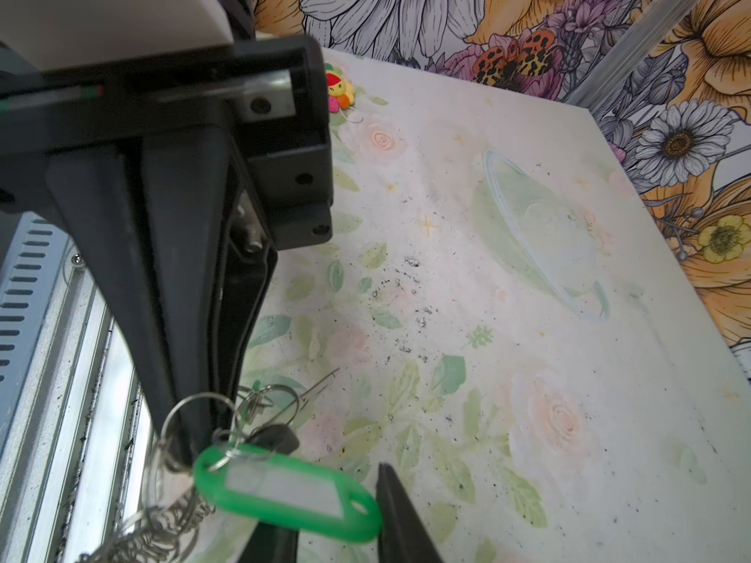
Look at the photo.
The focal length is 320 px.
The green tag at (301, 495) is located 0.9 in from the end effector's fingertips.
